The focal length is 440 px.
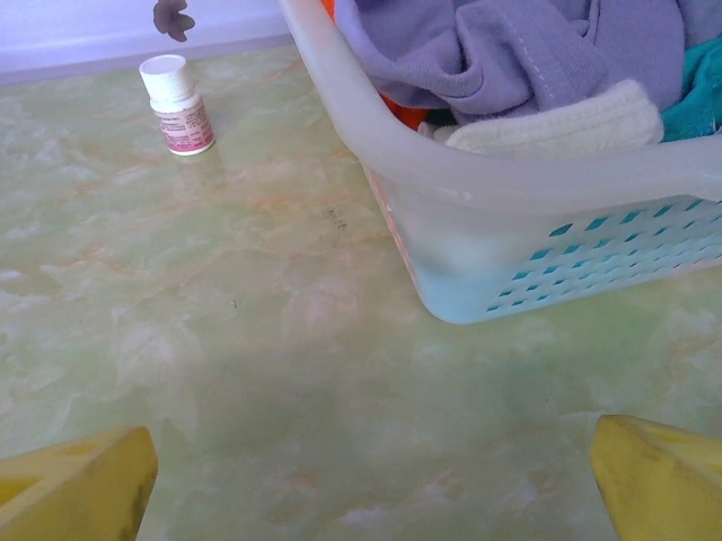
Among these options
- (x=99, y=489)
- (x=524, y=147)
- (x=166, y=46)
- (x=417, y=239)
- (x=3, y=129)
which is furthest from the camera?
(x=166, y=46)

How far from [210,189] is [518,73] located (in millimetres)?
179

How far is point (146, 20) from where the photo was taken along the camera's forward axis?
0.364 metres

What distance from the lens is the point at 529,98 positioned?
0.130 meters

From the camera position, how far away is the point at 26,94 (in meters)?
0.327

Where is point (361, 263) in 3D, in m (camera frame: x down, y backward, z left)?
(-0.004, -0.210, 0.001)

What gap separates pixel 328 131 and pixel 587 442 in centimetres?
22.4

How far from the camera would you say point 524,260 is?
0.137m

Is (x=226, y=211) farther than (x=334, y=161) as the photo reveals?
No

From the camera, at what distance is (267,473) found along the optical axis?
149 mm

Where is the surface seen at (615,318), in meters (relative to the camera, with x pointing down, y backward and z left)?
(0.020, -0.186, -0.107)

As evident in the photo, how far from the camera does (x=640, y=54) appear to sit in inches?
5.65

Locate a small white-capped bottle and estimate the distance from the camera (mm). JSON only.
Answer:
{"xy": [177, 104], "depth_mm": 245}

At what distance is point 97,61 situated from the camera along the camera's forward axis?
1.197 feet

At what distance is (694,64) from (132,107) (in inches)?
12.77

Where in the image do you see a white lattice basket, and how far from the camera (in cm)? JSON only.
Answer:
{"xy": [451, 169], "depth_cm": 8.9}

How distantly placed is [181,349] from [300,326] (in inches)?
1.96

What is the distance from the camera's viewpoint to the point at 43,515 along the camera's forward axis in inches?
2.54

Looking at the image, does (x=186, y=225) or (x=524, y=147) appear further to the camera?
(x=186, y=225)
